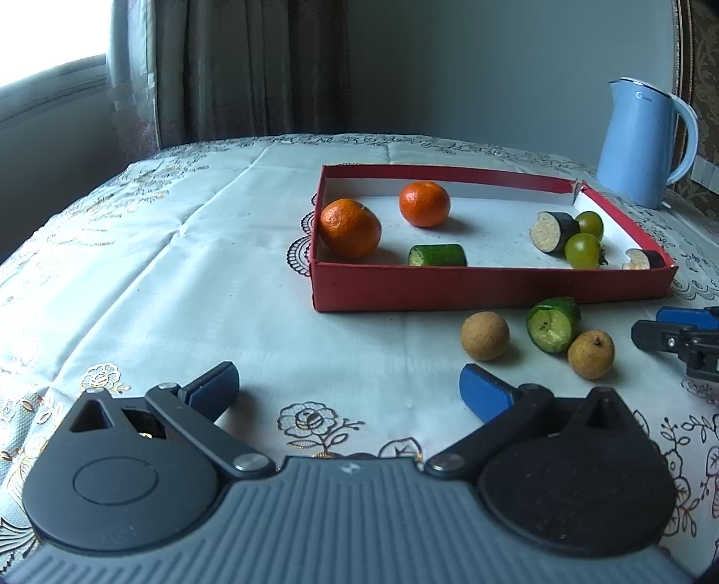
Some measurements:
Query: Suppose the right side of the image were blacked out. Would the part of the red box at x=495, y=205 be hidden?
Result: yes
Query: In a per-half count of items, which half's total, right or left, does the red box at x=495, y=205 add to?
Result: right
